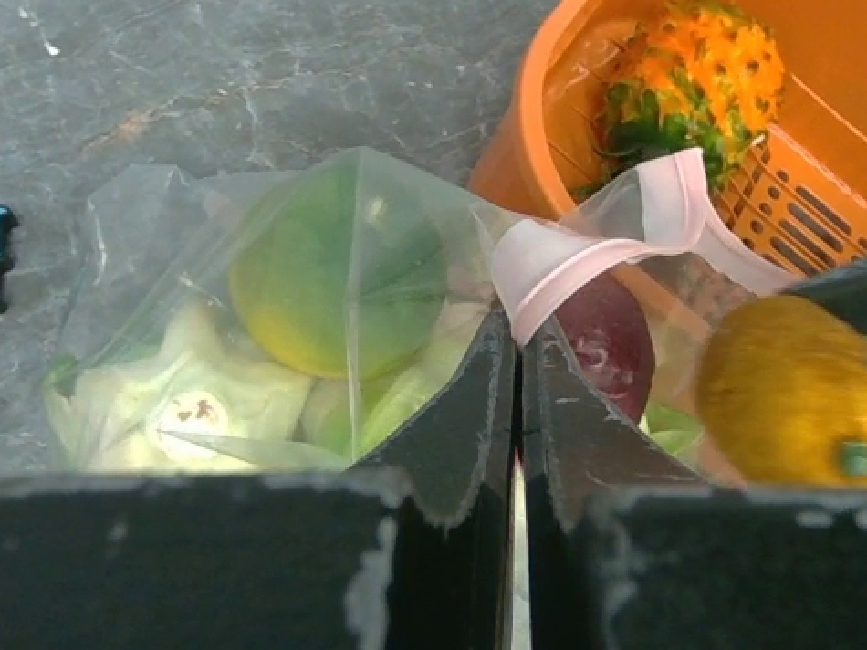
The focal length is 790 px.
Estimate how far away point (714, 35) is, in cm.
42.7
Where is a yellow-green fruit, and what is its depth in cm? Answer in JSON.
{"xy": [816, 415], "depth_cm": 16.1}
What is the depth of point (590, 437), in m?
0.088
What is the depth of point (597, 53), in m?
0.473
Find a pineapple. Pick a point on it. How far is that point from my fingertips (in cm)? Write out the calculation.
Where the fingertips would meet: pixel (520, 329), depth ≈ 14.9 cm
Pineapple: pixel (692, 77), depth ≈ 42.1 cm
Ahead = object depth − fingertip depth = 42.1 − 14.9 = 27.2 cm
Right of the fingertips ≈ 8.8 cm
Down from the fingertips ≈ -10.0 cm
Distance = √(ahead² + right² + down²) = √(27.2² + 8.8² + (-10.0)²) = 30.3 cm
